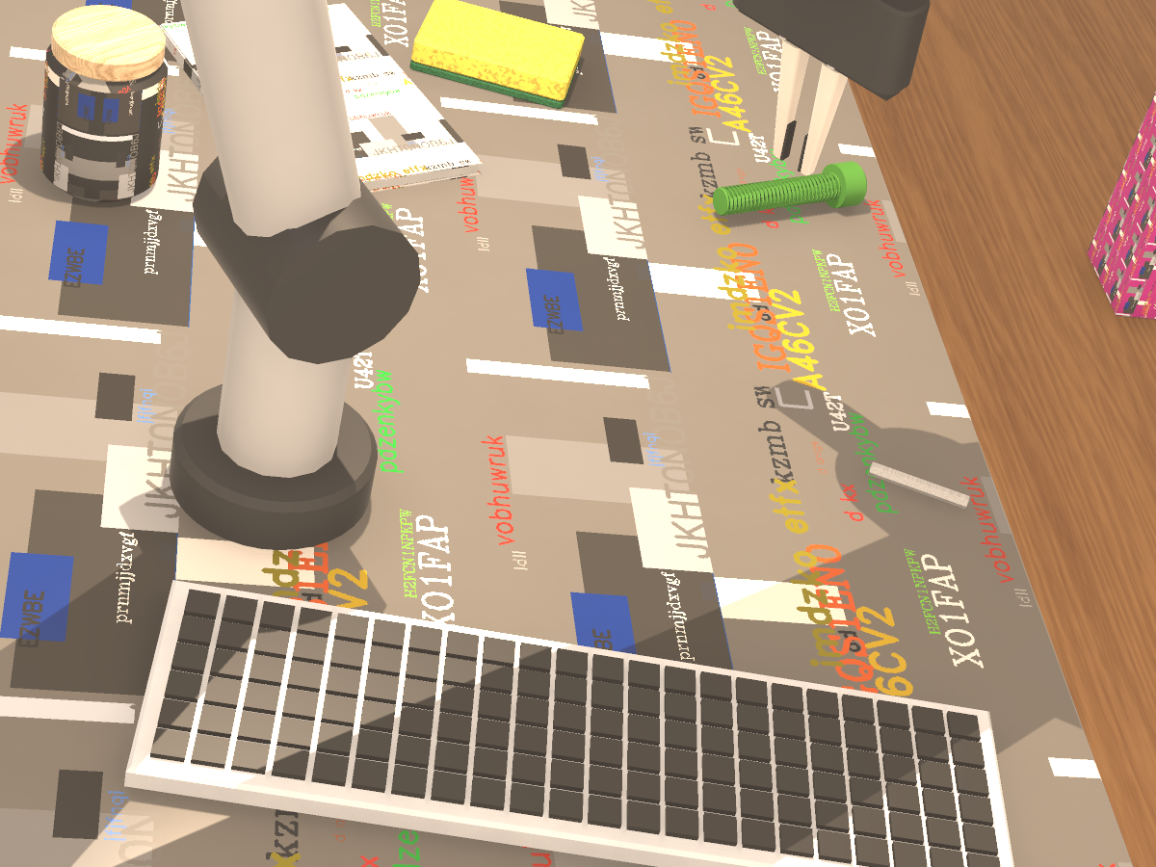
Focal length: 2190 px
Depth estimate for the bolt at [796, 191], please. 59.3 inches.
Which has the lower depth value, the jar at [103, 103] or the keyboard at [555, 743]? The keyboard.
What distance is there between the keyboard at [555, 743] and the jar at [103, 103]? 19.9 inches.
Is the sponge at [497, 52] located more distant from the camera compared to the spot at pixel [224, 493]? Yes.
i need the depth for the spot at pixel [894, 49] 45.0 inches.
